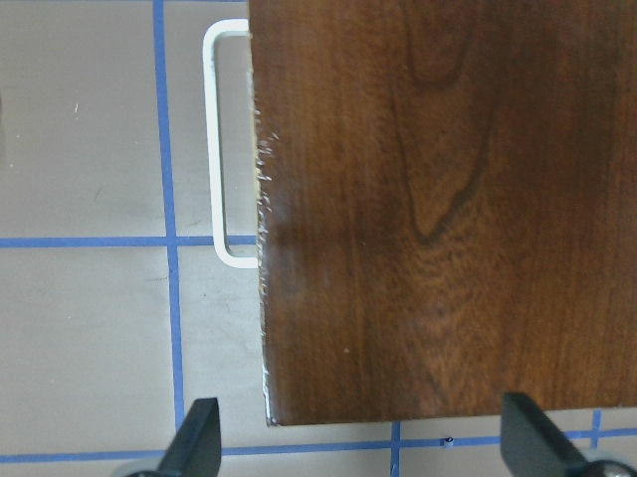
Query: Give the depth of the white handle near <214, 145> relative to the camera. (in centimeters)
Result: approx. 46.4cm
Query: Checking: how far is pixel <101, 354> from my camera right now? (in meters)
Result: approx. 0.489m
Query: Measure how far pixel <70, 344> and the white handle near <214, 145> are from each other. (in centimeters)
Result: approx. 25.9cm
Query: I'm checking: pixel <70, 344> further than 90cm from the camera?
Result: no
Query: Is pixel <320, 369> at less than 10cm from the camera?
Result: no
